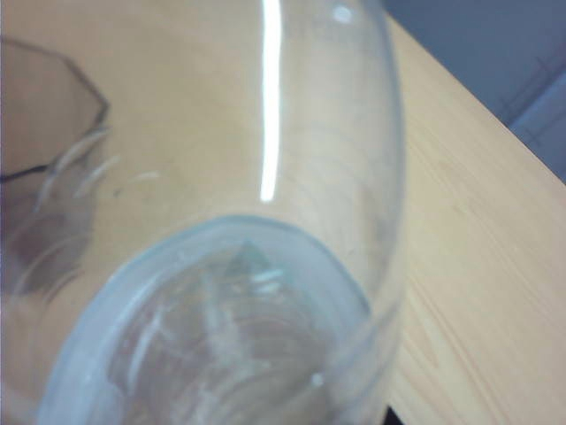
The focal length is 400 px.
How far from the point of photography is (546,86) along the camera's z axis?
1.499 metres

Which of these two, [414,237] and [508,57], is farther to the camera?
[508,57]

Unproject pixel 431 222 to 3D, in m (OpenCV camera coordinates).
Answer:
(0.130, 0.010, 0.367)

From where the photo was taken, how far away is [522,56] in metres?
1.537

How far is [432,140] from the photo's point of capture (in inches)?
18.03

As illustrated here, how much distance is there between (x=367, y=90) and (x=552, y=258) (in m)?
0.265

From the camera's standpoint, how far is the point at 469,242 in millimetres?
370

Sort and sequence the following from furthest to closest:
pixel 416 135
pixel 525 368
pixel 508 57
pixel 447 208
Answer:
pixel 508 57 > pixel 416 135 > pixel 447 208 > pixel 525 368

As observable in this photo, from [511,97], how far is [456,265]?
1.543 metres

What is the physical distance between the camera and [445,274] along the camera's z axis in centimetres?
33.3

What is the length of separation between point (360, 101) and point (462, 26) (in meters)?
1.509

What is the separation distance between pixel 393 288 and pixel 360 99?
241 millimetres

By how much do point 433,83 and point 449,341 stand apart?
38.4 cm

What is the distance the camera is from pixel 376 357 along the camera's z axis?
0.868ft

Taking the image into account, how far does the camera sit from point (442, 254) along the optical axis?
1.137ft

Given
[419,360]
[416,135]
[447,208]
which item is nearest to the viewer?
[419,360]

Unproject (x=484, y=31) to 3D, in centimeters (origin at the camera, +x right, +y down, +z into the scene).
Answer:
(78.2, -71.6, 161.1)

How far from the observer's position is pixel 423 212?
0.373m

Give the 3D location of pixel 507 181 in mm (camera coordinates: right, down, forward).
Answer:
(252, -35, 464)

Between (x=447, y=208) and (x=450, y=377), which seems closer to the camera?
(x=450, y=377)

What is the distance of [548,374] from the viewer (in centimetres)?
30.9

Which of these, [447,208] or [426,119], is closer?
[447,208]

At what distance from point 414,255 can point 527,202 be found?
207 mm
